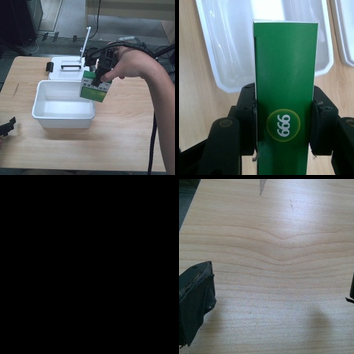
### what is distance of the box at 284,73 to the camera
Give it in meters. Round it. Reply in plain English.
Around 0.08 m.

### The surface at 309,100 and the surface at 225,99: which of them is farther from the lens? Reply in plain English.
The surface at 225,99 is the more distant one.

### Say the depth of the surface at 237,14. Give it in meters. Round it. Reply in plain English.
0.35 m, roughly.

### Is the surface at 295,171 or the surface at 345,29 the nearer one? Reply in plain English.
the surface at 295,171

